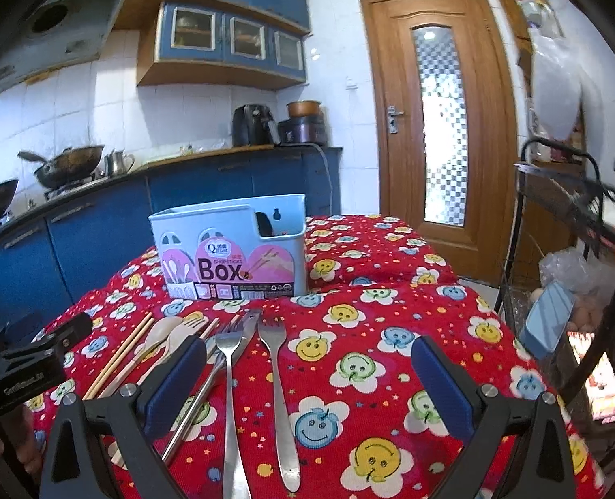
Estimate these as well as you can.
- the point at (259, 165) observed depth: 108 cm.
- depth to the point at (395, 387): 14 cm.
- the point at (294, 78)-the point at (261, 443) closer to camera: The point at (261, 443).
- closer: the point at (172, 135) or the point at (226, 304): The point at (226, 304).
- camera depth of the point at (168, 218): 26 cm.
